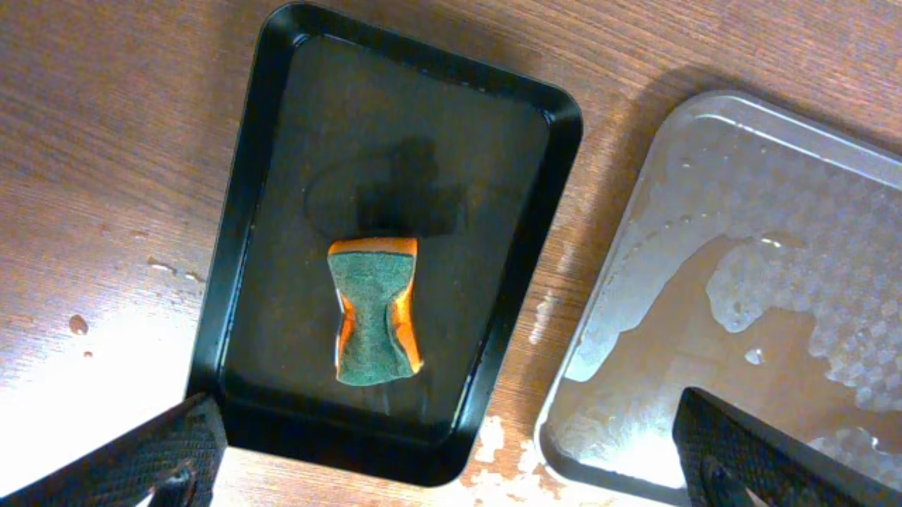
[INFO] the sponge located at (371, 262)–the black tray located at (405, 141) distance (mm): 83
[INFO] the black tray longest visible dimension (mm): 278
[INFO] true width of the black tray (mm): 194
